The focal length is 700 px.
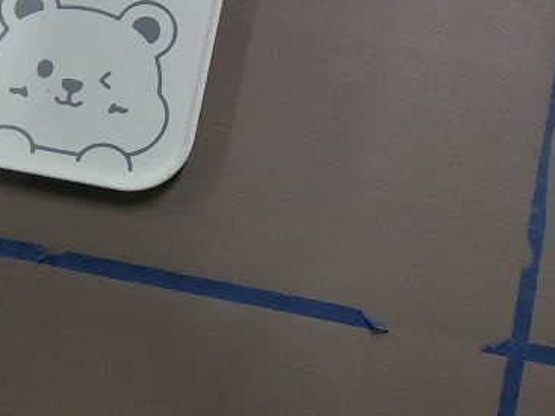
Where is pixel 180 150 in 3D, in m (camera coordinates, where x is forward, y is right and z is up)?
(0.394, -0.054, 0.032)

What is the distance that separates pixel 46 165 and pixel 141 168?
0.052 meters

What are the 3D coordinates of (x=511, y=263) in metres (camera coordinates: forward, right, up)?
(0.394, 0.133, -0.032)

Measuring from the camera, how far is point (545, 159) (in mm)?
399

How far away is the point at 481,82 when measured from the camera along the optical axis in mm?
402

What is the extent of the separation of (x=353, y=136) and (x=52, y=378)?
0.696 feet

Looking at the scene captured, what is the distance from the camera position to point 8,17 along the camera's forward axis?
402 millimetres

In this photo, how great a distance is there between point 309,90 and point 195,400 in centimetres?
18.4

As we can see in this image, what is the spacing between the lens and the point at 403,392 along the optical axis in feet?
1.273

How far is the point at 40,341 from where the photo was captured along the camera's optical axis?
38.9cm

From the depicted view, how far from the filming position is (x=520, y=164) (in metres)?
0.398

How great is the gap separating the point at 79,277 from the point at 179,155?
87mm

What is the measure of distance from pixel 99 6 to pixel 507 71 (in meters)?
0.240

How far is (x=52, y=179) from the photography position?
1.296 ft

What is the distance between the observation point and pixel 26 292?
39.1cm

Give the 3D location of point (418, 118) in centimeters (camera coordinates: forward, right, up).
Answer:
(40.0, 8.1, 5.2)

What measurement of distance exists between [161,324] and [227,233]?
0.061 metres

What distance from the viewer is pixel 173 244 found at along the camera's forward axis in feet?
1.290
